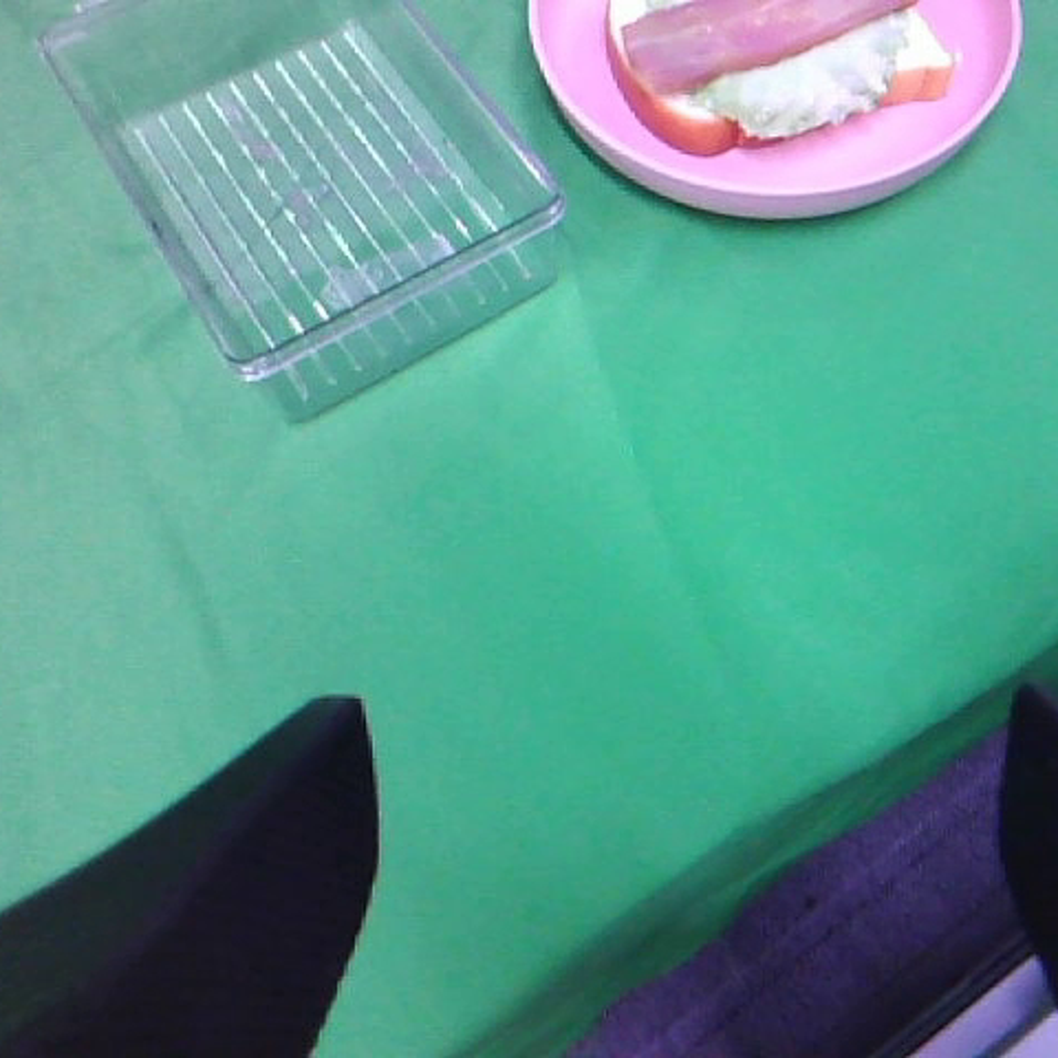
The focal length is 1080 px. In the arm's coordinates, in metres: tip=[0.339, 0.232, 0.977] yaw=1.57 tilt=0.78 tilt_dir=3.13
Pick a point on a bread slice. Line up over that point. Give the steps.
Bread slice: at (677, 120)
Where the gripper would land: (657, 895)
Gap right in the picture: about 0.003 m
Gap up in the picture: about 0.304 m
Picture right, in the arm's axes = (cos(yaw), sin(yaw)) = (cos(1.57), sin(1.57)) = (0.001, 1.000)
Picture up, in the arm's axes = (-sin(yaw), cos(yaw)) = (-1.000, 0.001)
Move = gap right * picture right + gap up * picture up = 0.003 * (0.001, 1.000) + 0.304 * (-1.000, 0.001) = (-0.304, 0.003) m
Target = tip + move = (0.339, 0.232) + (-0.304, 0.003) = (0.035, 0.235) m
Distance to move = sqrt((-0.304)^2 + 0.003^2) = 0.304 m
Lined up already (within 0.02 m)? 0.304 >= 0.02, so no
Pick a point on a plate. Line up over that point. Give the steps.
Plate: at (849, 166)
Where the gripper would land: (657, 895)
Gap right in the picture: about 0.077 m
Gap up in the picture: about 0.291 m
Picture right, in the arm's axes = (cos(yaw), sin(yaw)) = (cos(1.57), sin(1.57)) = (0.001, 1.000)
Picture up, in the arm's axes = (-sin(yaw), cos(yaw)) = (-1.000, 0.001)
Move = gap right * picture right + gap up * picture up = 0.077 * (0.001, 1.000) + 0.291 * (-1.000, 0.001) = (-0.291, 0.077) m
Target = tip + move = (0.339, 0.232) + (-0.291, 0.077) = (0.048, 0.309) m
Distance to move = sqrt((-0.291)^2 + 0.077^2) = 0.301 m
Lined up already (within 0.02 m)? 0.301 >= 0.02, so no
